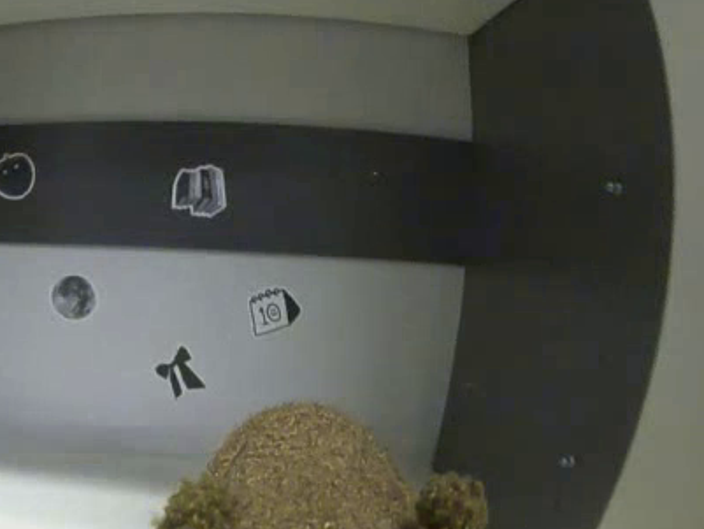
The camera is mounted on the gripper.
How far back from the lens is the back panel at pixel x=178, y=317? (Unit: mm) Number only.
441
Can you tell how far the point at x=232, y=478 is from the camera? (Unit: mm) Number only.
133
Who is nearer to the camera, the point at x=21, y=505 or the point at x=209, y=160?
point at x=21, y=505
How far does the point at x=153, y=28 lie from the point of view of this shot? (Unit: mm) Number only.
427
